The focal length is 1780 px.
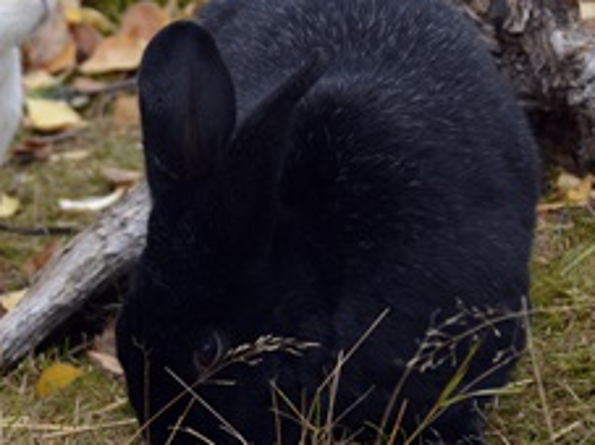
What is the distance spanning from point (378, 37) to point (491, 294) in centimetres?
57

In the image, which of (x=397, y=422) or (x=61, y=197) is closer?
(x=397, y=422)

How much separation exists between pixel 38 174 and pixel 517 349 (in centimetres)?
197

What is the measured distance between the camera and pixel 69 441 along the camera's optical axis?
319cm

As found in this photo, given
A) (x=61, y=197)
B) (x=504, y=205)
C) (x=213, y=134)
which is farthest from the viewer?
(x=61, y=197)

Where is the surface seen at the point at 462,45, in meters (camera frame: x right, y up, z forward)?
(0.31, 0.33, 3.36)

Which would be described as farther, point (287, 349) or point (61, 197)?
point (61, 197)

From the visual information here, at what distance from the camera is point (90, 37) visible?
17.2 feet

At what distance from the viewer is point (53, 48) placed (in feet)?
17.2

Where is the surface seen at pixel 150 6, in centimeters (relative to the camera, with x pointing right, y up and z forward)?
(-43, 63, 514)

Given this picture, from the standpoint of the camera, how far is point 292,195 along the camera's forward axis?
2.90m

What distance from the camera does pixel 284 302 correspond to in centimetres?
281

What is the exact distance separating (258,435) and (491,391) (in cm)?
42

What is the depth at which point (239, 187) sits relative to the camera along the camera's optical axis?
266cm

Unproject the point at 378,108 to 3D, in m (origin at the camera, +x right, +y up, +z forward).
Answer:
(0.14, 0.19, 3.03)

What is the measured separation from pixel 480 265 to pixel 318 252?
30cm

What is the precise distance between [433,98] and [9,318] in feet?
3.22

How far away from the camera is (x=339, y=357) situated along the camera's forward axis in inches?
112

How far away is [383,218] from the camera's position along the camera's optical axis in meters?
2.93

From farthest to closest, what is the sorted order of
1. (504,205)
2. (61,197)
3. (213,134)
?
(61,197)
(504,205)
(213,134)

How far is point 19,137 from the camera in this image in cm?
493

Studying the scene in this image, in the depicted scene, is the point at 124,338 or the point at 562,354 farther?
the point at 562,354

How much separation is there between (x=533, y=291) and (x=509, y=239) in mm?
459
